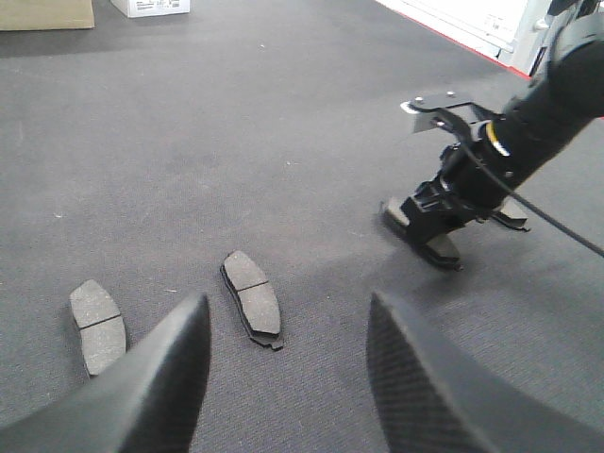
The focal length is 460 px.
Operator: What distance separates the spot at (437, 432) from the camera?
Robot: 8cm
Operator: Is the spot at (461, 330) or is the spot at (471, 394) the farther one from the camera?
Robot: The spot at (461, 330)
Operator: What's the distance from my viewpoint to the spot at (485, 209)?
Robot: 45cm
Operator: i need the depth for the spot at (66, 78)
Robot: 73cm
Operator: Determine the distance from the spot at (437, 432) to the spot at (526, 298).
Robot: 45cm
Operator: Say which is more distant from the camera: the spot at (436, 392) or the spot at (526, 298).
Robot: The spot at (526, 298)
